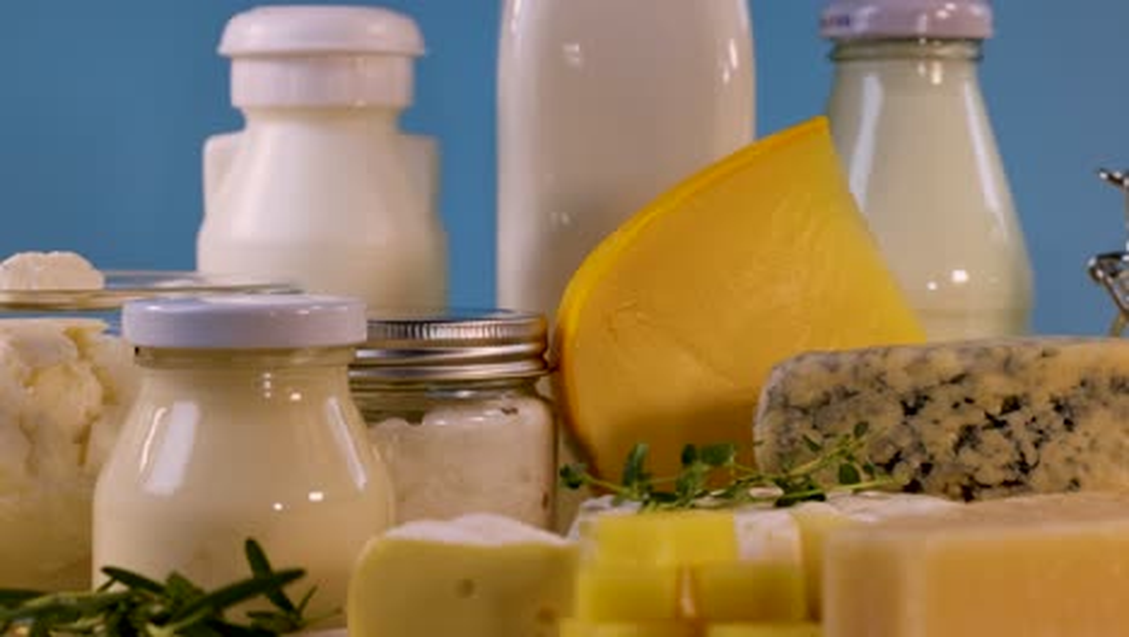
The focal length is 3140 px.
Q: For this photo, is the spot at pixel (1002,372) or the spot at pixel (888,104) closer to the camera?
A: the spot at pixel (1002,372)
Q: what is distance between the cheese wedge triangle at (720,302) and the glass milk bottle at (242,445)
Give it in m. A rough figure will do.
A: 0.22 m
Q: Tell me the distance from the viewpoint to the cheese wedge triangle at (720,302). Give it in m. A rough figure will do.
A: 1.00 m
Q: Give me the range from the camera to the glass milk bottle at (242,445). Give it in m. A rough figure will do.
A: 0.83 m
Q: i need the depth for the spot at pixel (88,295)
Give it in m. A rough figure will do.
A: 0.93 m
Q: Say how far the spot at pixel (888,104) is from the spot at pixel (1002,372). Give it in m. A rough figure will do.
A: 0.21 m
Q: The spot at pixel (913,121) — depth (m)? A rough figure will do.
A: 1.11 m
